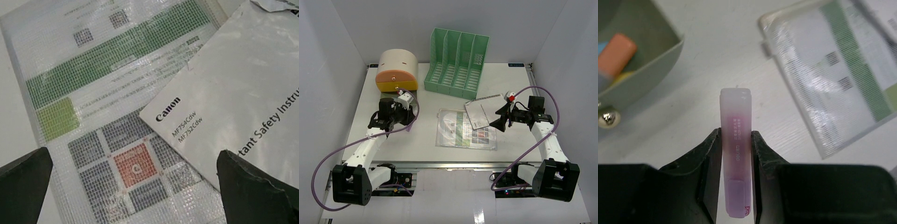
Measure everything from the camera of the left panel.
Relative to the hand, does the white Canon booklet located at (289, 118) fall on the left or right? Right
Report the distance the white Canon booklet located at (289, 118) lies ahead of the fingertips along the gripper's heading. 98mm
